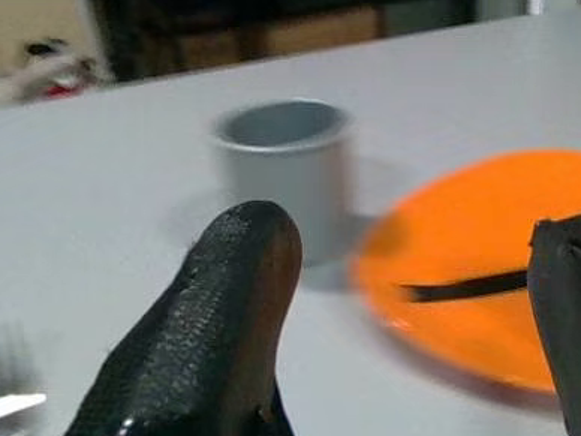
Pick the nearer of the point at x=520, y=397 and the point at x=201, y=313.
The point at x=201, y=313

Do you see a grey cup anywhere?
Yes

